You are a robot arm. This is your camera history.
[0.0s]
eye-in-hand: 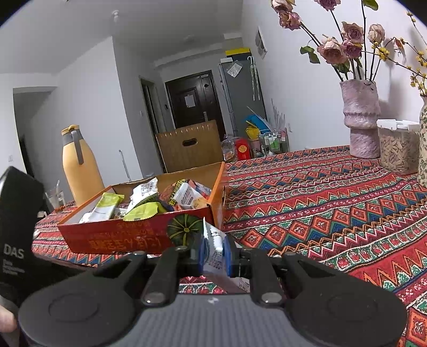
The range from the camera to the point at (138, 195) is 0.31 meters.
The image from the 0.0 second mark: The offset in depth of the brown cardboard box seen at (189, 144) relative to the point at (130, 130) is -1.41 meters.
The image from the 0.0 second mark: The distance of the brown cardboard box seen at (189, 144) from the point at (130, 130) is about 1.88 meters.
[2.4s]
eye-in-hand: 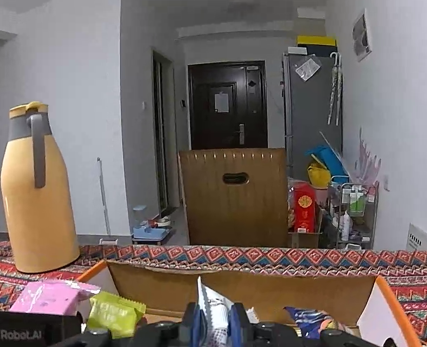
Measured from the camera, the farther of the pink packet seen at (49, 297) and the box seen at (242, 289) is the box.
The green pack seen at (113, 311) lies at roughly 0.25 meters from the camera.
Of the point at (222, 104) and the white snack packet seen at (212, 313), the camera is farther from the point at (222, 104).
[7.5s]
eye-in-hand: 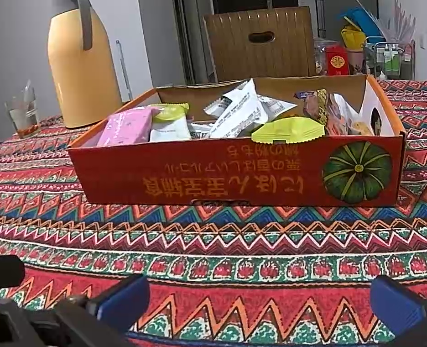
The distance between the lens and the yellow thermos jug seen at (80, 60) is 0.63 meters.
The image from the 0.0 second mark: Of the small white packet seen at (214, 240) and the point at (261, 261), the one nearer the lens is the point at (261, 261).
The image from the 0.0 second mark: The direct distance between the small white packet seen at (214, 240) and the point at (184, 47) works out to 4.79 meters.
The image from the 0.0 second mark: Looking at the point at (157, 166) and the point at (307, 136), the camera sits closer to the point at (307, 136).
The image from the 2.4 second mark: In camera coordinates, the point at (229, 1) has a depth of 3.55 meters.
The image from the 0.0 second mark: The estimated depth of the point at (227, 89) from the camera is 2.75 meters.
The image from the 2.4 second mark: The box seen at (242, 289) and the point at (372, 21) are 2.05 meters apart.
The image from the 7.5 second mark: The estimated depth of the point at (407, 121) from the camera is 0.44 meters.
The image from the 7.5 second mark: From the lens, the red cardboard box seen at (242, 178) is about 0.30 meters away.
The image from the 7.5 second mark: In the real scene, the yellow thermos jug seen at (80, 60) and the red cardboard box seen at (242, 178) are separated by 0.50 meters, point to point.
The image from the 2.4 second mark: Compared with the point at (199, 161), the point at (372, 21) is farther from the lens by 0.55 meters.
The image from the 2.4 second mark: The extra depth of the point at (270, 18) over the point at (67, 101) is 1.30 meters.
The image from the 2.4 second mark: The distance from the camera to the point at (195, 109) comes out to 4.81 meters.
